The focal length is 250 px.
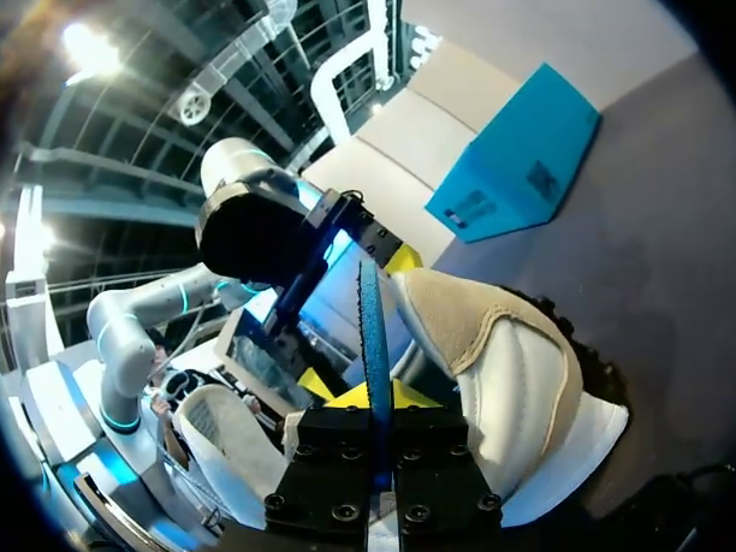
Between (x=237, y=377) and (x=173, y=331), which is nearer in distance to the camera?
(x=237, y=377)

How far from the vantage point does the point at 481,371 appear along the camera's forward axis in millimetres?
74

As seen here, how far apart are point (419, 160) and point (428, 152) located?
0.13 m

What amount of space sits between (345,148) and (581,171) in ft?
6.86

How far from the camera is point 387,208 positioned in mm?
1943

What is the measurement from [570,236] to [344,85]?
605.8 cm

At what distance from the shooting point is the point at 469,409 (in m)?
0.07

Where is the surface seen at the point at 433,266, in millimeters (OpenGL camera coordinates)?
(212, 32, -805)

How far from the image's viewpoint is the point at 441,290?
3.38 inches

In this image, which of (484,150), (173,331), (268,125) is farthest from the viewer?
(173,331)

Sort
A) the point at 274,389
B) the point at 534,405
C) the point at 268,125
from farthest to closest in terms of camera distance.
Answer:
the point at 268,125 > the point at 274,389 > the point at 534,405

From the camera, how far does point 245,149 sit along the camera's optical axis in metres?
0.26

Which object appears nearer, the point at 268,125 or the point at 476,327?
the point at 476,327

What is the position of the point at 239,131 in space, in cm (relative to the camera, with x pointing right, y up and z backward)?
(-259.6, 290.1, -400.8)

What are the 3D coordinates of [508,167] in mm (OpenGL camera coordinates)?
(167, 135, -254)

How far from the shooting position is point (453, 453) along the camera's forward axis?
2.53 inches

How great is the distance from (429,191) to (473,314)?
7.122ft

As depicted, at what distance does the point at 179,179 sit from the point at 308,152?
291.4 centimetres

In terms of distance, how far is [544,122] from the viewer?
24.6 centimetres

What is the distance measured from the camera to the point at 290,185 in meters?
0.24

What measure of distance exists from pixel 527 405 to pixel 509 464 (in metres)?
0.02

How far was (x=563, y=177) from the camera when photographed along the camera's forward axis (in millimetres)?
248

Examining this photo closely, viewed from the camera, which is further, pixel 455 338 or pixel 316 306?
pixel 316 306
